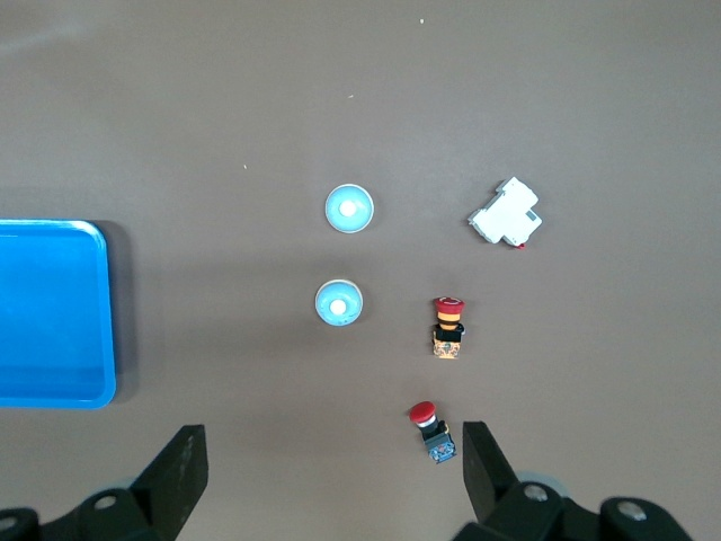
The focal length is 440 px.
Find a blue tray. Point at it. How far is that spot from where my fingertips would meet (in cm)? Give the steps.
Where the fingertips would meet: at (334, 431), depth ≈ 16.4 cm
Blue tray: at (56, 327), depth ≈ 62.1 cm
Ahead = object depth - fingertip depth = 62.1 - 16.4 = 45.7 cm
Right of the fingertips ≈ -43.0 cm
Down from the fingertips ≈ 1.9 cm
Distance = √(ahead² + right² + down²) = √(45.7² + (-43.0)² + 1.9²) = 62.8 cm
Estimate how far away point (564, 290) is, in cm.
58.8
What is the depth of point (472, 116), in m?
0.562
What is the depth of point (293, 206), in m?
0.587
